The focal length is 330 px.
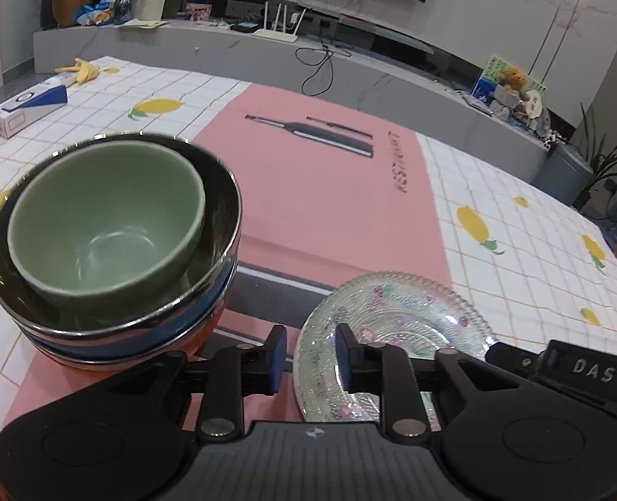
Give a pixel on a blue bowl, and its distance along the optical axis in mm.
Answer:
(138, 347), 102 mm

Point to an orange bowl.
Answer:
[199, 339]

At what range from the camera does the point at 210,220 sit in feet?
0.443

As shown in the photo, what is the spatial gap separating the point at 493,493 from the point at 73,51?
2.180 m

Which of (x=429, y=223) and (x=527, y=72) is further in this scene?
(x=527, y=72)

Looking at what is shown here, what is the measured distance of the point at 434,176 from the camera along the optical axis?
407mm

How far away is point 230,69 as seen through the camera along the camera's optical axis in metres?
1.308

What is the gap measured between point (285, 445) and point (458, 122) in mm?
1580

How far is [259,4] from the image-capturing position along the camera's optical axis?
1.255m

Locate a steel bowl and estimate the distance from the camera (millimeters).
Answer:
[221, 207], 137 millimeters

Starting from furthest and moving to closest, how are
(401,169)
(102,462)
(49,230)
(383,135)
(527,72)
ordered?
(527,72)
(383,135)
(401,169)
(49,230)
(102,462)

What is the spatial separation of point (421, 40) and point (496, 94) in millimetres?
466

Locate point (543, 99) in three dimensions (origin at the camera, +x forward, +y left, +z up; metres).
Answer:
(1.310, -1.293, 0.843)

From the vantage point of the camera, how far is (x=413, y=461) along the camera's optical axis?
4.8 cm

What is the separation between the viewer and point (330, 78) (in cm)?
129.0

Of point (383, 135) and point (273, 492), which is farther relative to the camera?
point (383, 135)

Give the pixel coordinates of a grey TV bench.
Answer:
(357, 63)

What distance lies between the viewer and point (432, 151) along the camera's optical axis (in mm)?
471

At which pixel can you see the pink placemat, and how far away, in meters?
[322, 190], 0.320 meters

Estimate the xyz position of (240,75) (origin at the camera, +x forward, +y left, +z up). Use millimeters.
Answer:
(1326, 313, 805)

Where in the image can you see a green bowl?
(107,225)

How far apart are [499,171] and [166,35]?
1524 mm

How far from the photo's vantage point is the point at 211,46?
4.065 ft
